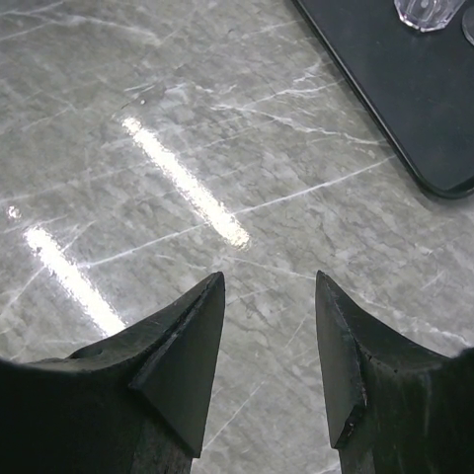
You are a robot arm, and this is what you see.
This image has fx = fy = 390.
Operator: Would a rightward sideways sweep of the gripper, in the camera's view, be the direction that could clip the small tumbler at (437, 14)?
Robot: Yes
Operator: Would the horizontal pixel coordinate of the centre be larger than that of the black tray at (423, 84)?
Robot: No
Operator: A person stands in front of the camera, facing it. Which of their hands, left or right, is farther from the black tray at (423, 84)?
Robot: Right
